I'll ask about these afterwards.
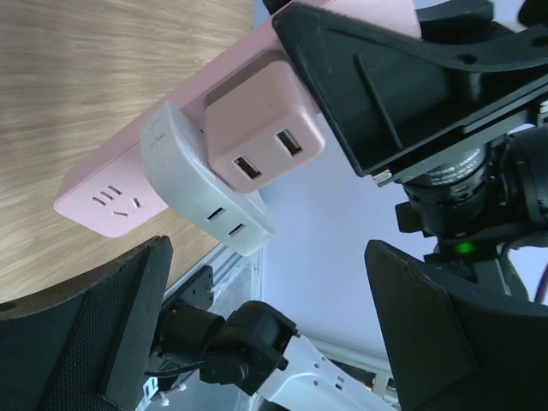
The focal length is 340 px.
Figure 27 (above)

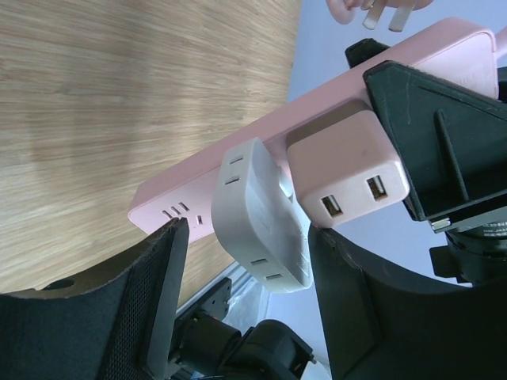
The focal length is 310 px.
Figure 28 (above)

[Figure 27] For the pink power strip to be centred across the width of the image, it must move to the right.
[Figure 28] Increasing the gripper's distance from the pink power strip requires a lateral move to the left.
